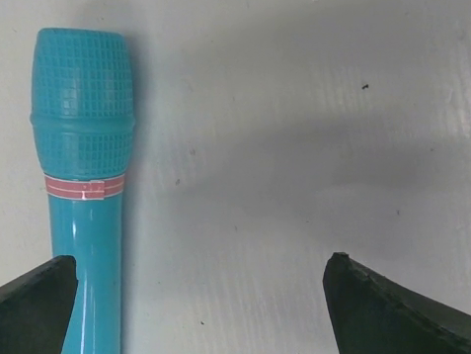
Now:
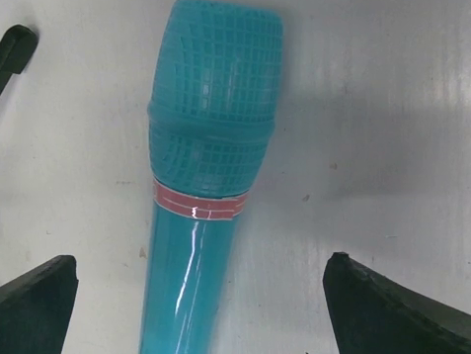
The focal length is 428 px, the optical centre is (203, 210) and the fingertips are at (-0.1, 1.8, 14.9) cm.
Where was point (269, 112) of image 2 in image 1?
[127, 107]
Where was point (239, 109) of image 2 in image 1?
[99, 106]
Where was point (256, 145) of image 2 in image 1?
[119, 134]
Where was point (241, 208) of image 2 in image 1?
[121, 188]
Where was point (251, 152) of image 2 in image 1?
[116, 140]
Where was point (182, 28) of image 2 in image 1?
[49, 51]
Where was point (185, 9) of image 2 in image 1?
[48, 36]
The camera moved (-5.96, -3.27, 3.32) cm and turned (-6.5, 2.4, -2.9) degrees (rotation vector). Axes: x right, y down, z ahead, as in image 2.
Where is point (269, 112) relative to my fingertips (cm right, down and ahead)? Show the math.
In image 1: (127, 107)
Lens distortion: small
Corrected for the turn = (127, 107) rotated by (6.5, -2.4, 2.9) degrees = (112, 48)
Disparity in x = 112 - 269 = -157 px
Pixels from centre = 112 - 203 = -91 px
Depth = (focal length × move right - pixels from centre × move ahead) / disparity = (428 × (-5.96) - (-91) × 3.32) / (-157) = (-2550.88 - (-302.12)) / (-157) = -2248.76 / (-157) = 14.3 cm
Right of the camera = (x - centre x) × depth / focal length = (269 - 203) × 14.3 / 428 = 2.2 cm
Down from the camera = (y - centre y) × depth / focal length = (112 - 210) × 14.3 / 428 = -3.3 cm
Offset = (right, down, depth) - fingertips = (2.2, -3.3, 14.3) - (-0.1, 1.8, 14.9) = (2.3, -5.1, -0.6) cm
Between the fingers? no
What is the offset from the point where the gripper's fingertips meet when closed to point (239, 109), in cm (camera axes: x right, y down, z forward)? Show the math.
In image 1: (99, 106)
Lens distortion: small
Corrected for the turn = (99, 106) rotated by (6.5, -2.4, 2.9) degrees = (83, 45)
Disparity in x = 83 - 239 = -156 px
Pixels from centre = 83 - 203 = -120 px
Depth = (focal length × move right - pixels from centre × move ahead) / disparity = (428 × (-5.96) - (-120) × 3.32) / (-156) = (-2550.88 - (-398.4)) / (-156) = -2152.48 / (-156) = 13.8 cm
Right of the camera = (x - centre x) × depth / focal length = (239 - 203) × 13.8 / 428 = 1.2 cm
Down from the camera = (y - centre y) × depth / focal length = (109 - 210) × 13.8 / 428 = -3.3 cm
Offset = (right, down, depth) - fingertips = (1.2, -3.3, 13.8) - (-0.1, 1.8, 14.9) = (1.3, -5.1, -1.1) cm
Between the fingers? no
